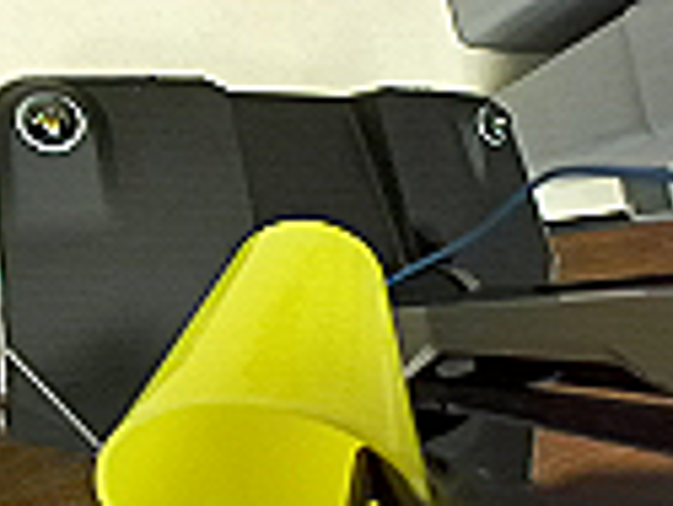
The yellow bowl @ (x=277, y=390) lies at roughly 0.104 m from the camera.
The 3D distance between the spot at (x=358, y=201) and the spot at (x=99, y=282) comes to 0.307 m.
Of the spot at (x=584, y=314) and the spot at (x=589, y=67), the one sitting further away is the spot at (x=589, y=67).
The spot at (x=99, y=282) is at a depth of 0.410 m.
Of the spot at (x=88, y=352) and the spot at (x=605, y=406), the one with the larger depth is the spot at (x=88, y=352).
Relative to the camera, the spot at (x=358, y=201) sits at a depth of 0.594 m.
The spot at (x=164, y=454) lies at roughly 0.130 m from the camera.
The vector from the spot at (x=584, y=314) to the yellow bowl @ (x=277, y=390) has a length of 0.176 m.
